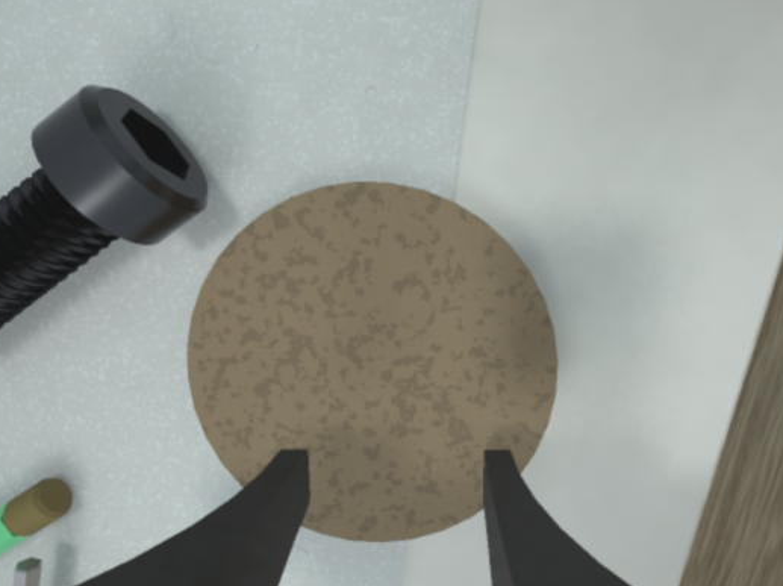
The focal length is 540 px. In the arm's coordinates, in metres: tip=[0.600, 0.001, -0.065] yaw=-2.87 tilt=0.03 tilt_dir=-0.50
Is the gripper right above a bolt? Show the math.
Bolt: at (50, 229)
Spot straight below the gripper: (406, 427)
Offset right in the picture ~ -0.067 m
Offset up in the picture ~ 0.049 m
Picture right, in the arm's axes = (cos(yaw), sin(yaw)) = (cos(-2.87), sin(-2.87)) = (-0.963, -0.268)
Picture up, in the arm's axes = (-sin(yaw), cos(yaw)) = (0.268, -0.963)
Move = offset right * picture right + offset up * picture up = -0.067 * (-0.963, -0.268) + 0.049 * (0.268, -0.963) = (0.078, -0.029) m
New position = tip + move = (0.600, 0.001) + (0.078, -0.029) = (0.678, -0.028) m
Distance to move = sqrt(0.078**2 + (-0.029)**2) = 0.083 m
Lined up (within 0.02 m)? 0.083 >= 0.02, so no
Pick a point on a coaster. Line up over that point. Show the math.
Coaster: at (373, 356)
Spot straight below the gripper: (406, 427)
Offset right in the picture ~ -0.008 m
Offset up in the picture ~ 0.018 m
Picture right, in the arm's axes = (cos(yaw), sin(yaw)) = (cos(-2.87), sin(-2.87)) = (-0.963, -0.268)
Picture up, in the arm's axes = (-sin(yaw), cos(yaw)) = (0.268, -0.963)
Move = offset right * picture right + offset up * picture up = -0.008 * (-0.963, -0.268) + 0.018 * (0.268, -0.963) = (0.013, -0.015) m
New position = tip + move = (0.600, 0.001) + (0.013, -0.015) = (0.613, -0.014) m
Distance to move = sqrt(0.013**2 + (-0.015)**2) = 0.01985 m
Lined up already (within 0.02 m)? 0.01985 < 0.02, so yes
